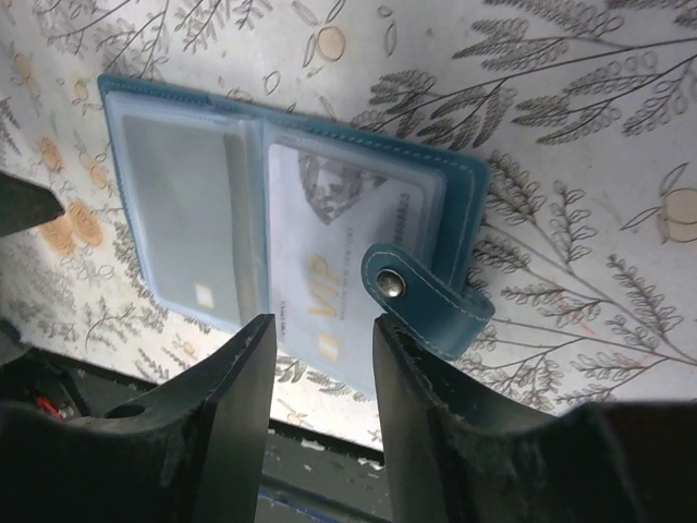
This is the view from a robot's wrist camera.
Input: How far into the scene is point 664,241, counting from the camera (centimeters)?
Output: 11.6
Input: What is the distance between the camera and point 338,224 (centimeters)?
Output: 15.0
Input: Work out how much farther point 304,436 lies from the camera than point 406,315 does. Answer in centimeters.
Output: 9.6
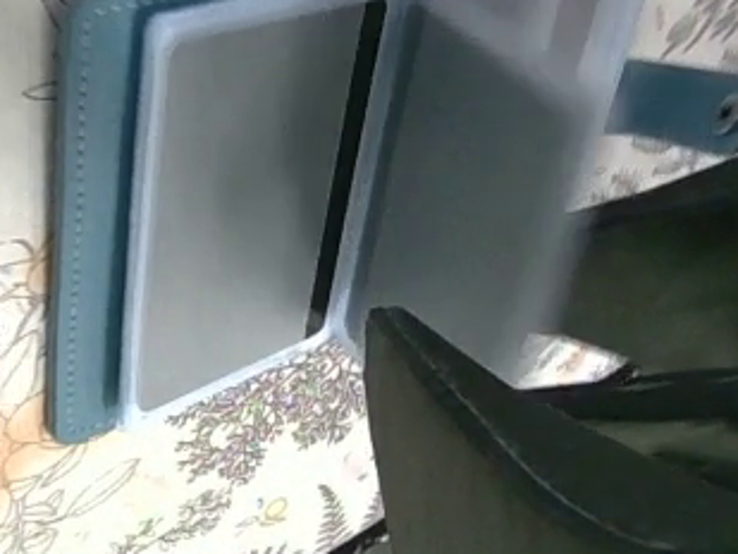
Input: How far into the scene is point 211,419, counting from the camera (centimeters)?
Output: 25.3
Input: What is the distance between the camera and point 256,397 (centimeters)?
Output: 26.1
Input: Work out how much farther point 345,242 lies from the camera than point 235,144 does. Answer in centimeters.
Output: 4.2
